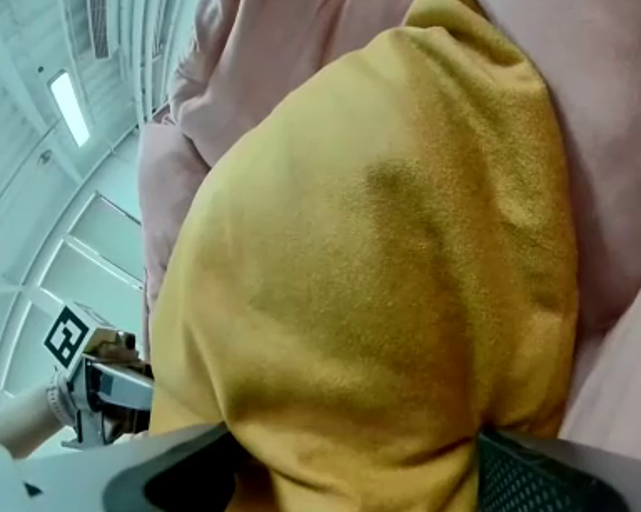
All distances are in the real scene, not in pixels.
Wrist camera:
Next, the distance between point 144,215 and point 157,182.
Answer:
roughly 0.059 meters
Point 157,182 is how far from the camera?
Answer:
roughly 0.382 meters
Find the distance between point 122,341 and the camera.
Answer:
roughly 0.279 meters
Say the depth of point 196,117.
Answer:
roughly 0.307 meters
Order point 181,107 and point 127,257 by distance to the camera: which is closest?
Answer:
point 181,107
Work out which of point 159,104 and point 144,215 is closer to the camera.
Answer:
point 144,215
